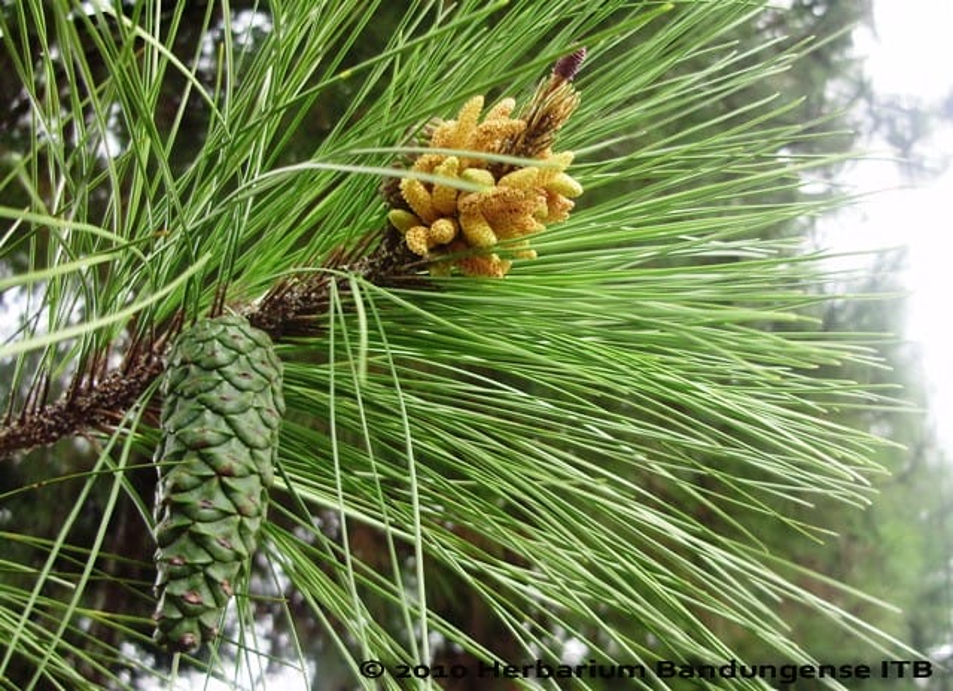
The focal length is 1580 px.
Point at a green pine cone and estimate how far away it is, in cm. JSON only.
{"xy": [212, 471], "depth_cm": 41.0}
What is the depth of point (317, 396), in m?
0.517
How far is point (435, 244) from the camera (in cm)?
45.9
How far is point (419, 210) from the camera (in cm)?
45.3
